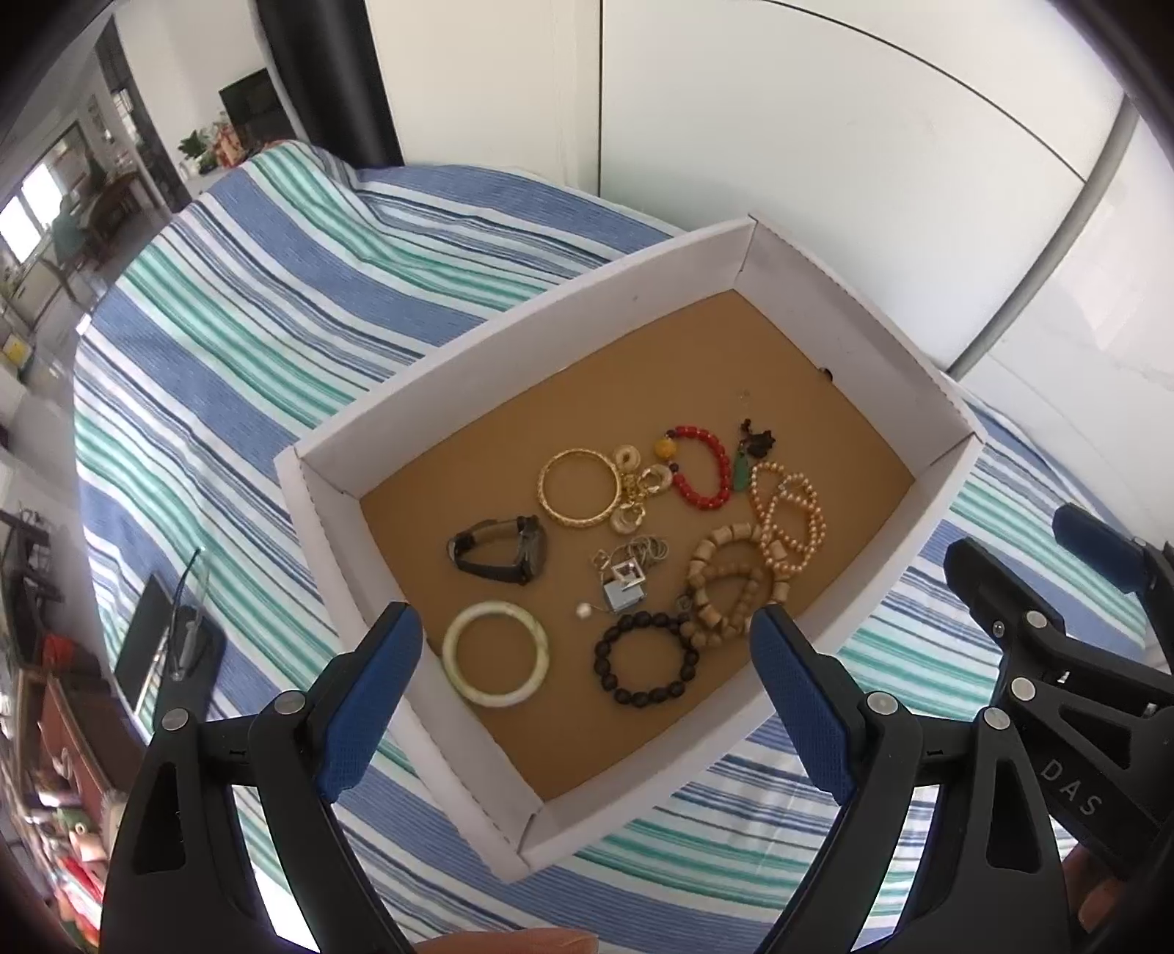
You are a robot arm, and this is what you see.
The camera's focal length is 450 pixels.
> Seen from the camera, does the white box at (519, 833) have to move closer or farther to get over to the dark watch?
Farther
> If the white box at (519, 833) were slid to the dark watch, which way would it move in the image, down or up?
Up
